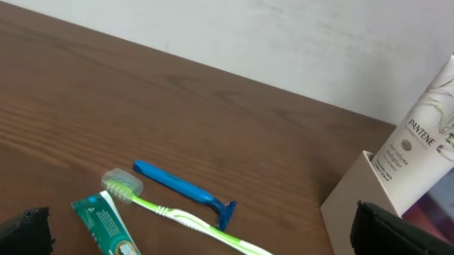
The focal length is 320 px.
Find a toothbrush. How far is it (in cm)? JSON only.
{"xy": [118, 188], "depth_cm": 29.4}
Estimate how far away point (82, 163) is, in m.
0.320
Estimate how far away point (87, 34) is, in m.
0.575
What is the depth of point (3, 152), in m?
0.304
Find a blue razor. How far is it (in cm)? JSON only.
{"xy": [146, 168], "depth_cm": 32.7}
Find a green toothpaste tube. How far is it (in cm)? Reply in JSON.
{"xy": [96, 210], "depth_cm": 26.9}
